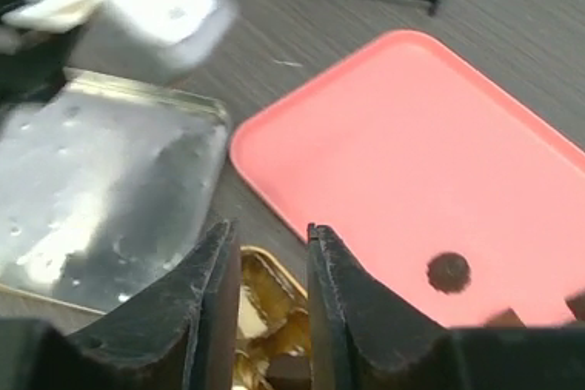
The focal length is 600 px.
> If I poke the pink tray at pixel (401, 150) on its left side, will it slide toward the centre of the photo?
no
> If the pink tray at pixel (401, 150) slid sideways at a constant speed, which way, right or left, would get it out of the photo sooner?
right
